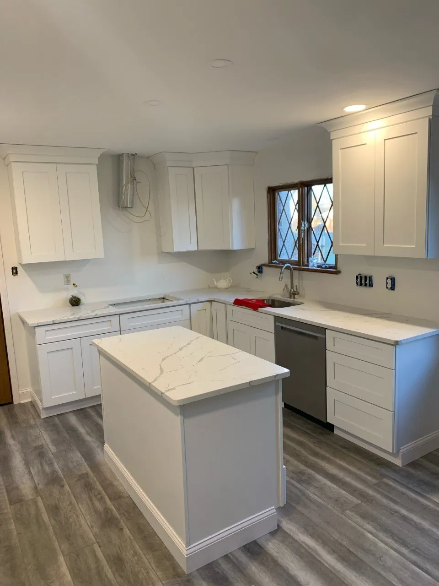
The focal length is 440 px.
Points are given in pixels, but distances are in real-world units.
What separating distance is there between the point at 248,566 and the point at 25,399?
2.99m

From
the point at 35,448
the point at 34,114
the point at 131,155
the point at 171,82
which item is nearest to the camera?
the point at 171,82

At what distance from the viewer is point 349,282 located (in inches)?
146

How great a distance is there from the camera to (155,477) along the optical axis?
90.9 inches

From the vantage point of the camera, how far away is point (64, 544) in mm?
2273

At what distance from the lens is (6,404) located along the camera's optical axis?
420 cm

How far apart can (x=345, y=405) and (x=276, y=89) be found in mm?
2150

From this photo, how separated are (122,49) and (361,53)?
1.06m

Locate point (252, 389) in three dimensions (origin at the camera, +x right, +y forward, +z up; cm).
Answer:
(16, 216, -47)

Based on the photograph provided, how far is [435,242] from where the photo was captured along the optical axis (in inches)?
112

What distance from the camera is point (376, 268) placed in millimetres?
3479

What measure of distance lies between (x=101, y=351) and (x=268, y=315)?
1.54 metres

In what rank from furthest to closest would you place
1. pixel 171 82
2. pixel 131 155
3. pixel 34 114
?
pixel 131 155
pixel 34 114
pixel 171 82

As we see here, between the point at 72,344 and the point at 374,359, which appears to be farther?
the point at 72,344

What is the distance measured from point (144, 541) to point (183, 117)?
8.56 ft

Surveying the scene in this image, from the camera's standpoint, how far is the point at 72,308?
4195mm

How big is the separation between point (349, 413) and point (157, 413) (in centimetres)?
158

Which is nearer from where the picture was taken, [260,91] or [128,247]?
[260,91]

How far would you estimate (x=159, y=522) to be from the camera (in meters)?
2.27

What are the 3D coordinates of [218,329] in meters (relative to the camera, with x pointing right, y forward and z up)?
(-0.01, 4.56, -0.38)

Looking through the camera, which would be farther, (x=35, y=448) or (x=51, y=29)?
(x=35, y=448)

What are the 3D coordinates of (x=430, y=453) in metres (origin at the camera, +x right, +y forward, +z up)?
(1.45, 3.02, -1.10)

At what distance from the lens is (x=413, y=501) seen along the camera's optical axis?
250cm
